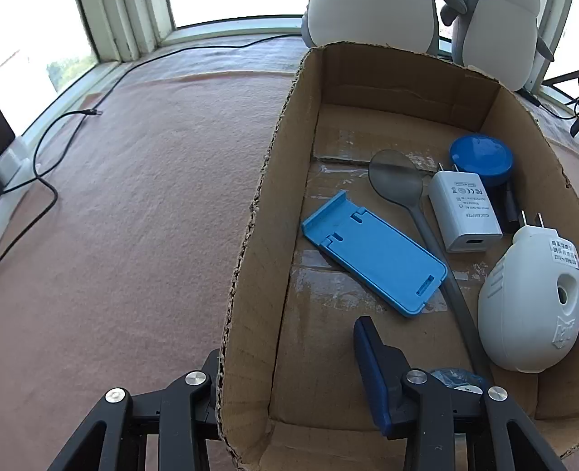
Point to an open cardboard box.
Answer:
[262,187]

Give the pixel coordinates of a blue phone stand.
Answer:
[372, 252]

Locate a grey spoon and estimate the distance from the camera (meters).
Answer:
[395,177], 0.175 meters

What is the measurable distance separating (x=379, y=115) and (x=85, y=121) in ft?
1.194

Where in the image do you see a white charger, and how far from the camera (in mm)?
(463, 211), 134 mm

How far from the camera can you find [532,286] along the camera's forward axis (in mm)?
82

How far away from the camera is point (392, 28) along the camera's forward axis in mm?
245

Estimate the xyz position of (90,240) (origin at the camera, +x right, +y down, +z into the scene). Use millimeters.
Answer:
(-151, 1, 172)

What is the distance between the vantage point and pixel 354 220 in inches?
6.00

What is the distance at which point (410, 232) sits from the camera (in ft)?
0.500

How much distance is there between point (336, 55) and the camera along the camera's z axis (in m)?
0.190

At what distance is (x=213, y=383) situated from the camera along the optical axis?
0.246ft

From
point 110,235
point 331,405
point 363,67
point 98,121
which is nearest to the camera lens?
point 331,405

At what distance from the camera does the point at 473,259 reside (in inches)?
5.50

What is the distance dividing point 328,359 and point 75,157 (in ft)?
1.045

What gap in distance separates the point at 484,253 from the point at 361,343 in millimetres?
105

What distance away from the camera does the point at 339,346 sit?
121 millimetres

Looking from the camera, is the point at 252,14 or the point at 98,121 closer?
the point at 98,121

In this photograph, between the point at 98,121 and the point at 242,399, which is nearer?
the point at 242,399

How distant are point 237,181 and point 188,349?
0.373 feet

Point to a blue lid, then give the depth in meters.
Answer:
(482, 160), 0.156 meters

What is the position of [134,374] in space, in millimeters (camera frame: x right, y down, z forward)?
(-86, 73, 121)
